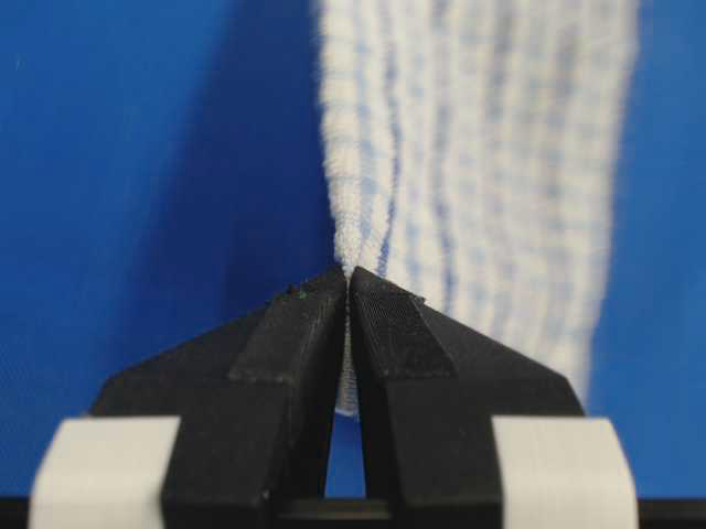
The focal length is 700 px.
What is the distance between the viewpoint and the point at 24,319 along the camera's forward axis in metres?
0.228

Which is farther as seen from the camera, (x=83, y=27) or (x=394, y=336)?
(x=83, y=27)

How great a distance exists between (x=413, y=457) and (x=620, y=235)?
20.7 cm

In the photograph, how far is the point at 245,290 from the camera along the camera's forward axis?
0.779 feet

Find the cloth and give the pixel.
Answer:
[474,165]

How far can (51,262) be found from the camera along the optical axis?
232 millimetres

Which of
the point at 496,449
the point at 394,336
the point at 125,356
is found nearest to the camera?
the point at 496,449

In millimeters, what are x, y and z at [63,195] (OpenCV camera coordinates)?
(-93, -22, 235)

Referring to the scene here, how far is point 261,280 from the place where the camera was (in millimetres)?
238

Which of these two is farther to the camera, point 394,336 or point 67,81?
point 67,81

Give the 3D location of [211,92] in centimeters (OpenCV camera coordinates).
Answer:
(-4.5, -5.9, 24.5)

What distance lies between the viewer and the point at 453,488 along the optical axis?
0.073 meters

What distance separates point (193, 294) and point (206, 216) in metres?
0.027

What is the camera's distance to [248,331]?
0.114 meters

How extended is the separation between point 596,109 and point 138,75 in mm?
162

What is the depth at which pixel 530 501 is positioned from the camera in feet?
0.238

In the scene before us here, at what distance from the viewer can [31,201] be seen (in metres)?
0.234

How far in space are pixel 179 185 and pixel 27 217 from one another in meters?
0.051
